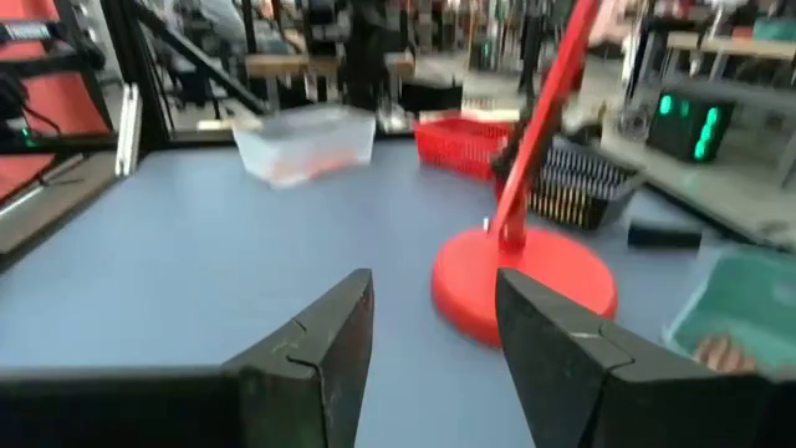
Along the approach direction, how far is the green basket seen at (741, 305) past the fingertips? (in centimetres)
16.1cm.
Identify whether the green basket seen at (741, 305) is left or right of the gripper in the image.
Right.
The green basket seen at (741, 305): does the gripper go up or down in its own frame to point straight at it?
Down.
